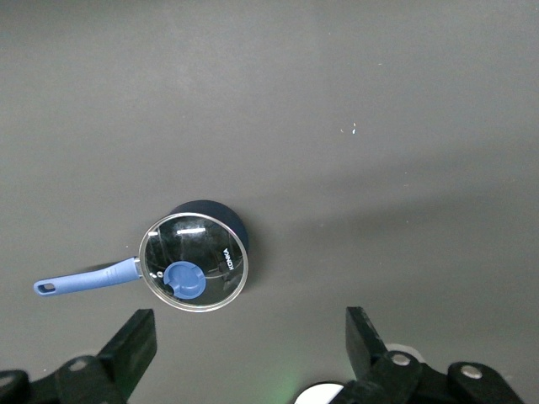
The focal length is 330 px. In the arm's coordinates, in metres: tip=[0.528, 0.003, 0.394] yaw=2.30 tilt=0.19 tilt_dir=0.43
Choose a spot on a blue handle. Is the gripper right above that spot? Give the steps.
Blue handle: at (124, 271)
Going straight down, the gripper lands at: (279, 179)
Offset right in the picture ~ -0.253 m
Offset up in the picture ~ -0.139 m
Picture right, in the arm's axes = (cos(yaw), sin(yaw)) = (cos(2.30), sin(2.30)) = (-0.666, 0.746)
Picture up, in the arm's axes = (-sin(yaw), cos(yaw)) = (-0.746, -0.666)
Move = offset right * picture right + offset up * picture up = -0.253 * (-0.666, 0.746) + (-0.139) * (-0.746, -0.666) = (0.272, -0.096) m
Target = tip + move = (0.528, 0.003) + (0.272, -0.096) = (0.800, -0.093) m
Distance to move = sqrt(0.272**2 + (-0.096)**2) = 0.288 m
Lined up (within 0.02 m)? 0.288 >= 0.02, so no
